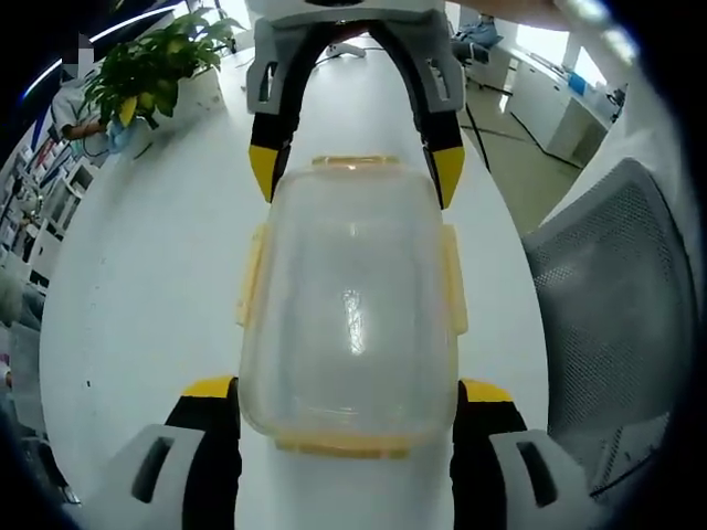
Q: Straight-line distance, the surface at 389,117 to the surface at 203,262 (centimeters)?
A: 32.3 cm
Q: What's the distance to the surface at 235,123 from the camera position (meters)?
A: Somewhere near 0.330 m.
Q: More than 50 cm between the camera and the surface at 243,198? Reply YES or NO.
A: NO
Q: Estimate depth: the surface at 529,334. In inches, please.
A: The surface at 529,334 sits about 6.5 in away.
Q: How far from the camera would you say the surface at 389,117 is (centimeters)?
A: Looks like 29.6 cm.
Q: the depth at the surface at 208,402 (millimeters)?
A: About 70 mm from the camera.
